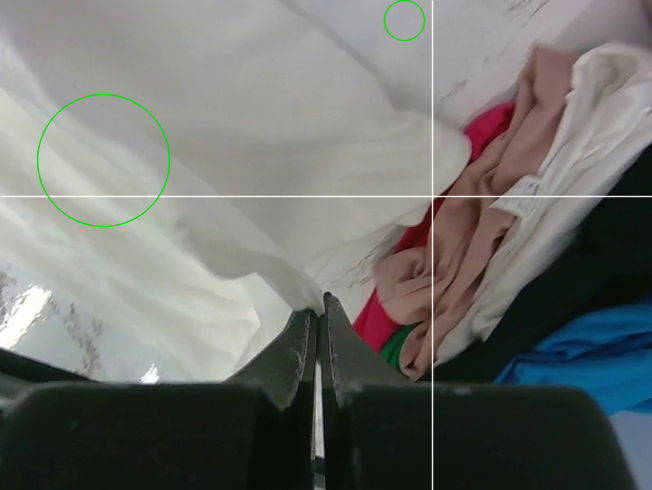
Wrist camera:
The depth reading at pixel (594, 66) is 24.4 cm.
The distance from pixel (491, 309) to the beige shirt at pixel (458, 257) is 3.6 cm.
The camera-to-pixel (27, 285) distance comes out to 24.6 cm.
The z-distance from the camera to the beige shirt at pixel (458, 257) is 26.0 cm.
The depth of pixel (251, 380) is 7.9 cm.
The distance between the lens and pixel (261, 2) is 20.8 cm.
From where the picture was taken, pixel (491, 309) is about 25.4 cm away.
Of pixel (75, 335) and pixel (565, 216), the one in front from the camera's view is pixel (565, 216).
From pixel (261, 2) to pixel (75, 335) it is 22.8 cm.
